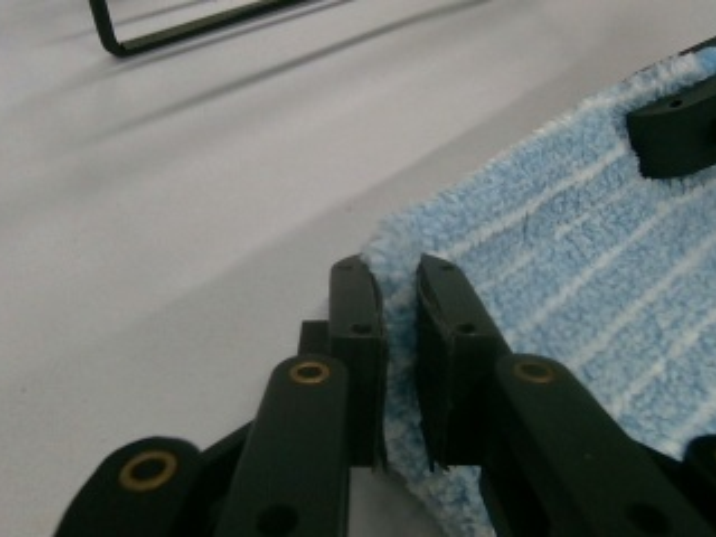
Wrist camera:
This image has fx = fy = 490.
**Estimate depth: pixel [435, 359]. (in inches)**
About 3.2 inches

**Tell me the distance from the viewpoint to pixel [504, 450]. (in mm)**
About 69 millimetres

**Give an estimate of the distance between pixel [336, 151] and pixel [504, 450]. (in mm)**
About 107 millimetres

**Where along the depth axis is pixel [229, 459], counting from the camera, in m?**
About 0.065 metres

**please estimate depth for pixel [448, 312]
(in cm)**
About 8.0 centimetres

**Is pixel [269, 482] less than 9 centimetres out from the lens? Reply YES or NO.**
YES

